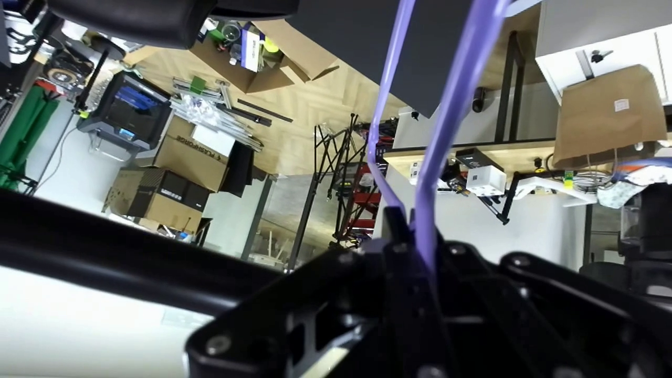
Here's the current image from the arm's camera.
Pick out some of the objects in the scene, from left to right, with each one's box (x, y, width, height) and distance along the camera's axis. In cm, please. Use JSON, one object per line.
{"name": "green fabric", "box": [0, 86, 58, 105], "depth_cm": 336.0}
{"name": "black metal stand", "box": [73, 36, 53, 76], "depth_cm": 141.3}
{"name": "black 3D printer", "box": [77, 71, 94, 80], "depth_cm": 369.0}
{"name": "brown cardboard box", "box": [104, 168, 104, 67], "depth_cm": 358.2}
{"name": "brown cardboard box", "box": [135, 116, 92, 76], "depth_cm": 383.1}
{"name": "open cardboard box", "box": [190, 20, 149, 73], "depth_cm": 194.4}
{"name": "white box", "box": [240, 23, 21, 49], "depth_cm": 197.1}
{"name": "white box", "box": [466, 165, 41, 31], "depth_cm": 174.2}
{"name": "black metal stand", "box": [495, 32, 31, 111], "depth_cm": 195.1}
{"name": "white drawer cabinet", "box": [537, 30, 132, 73], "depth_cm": 130.0}
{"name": "brown cardboard box", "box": [553, 65, 114, 104], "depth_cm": 118.6}

